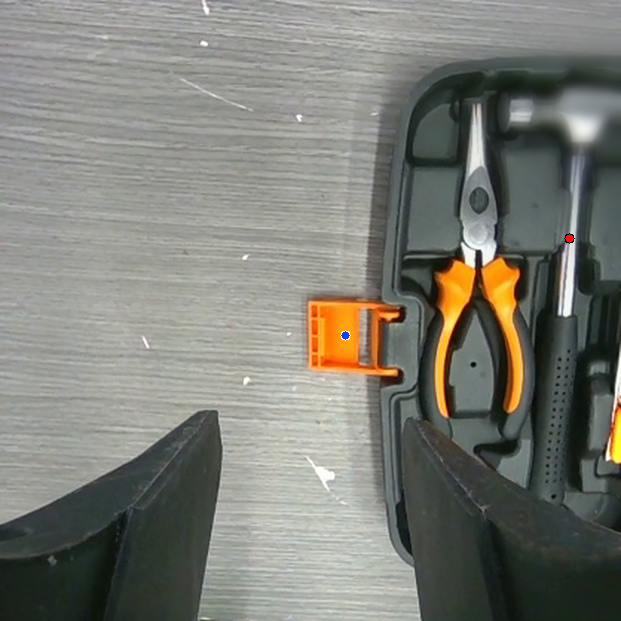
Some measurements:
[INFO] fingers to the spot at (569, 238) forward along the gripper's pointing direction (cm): 14
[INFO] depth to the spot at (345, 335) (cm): 30
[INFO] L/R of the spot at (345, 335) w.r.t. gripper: right
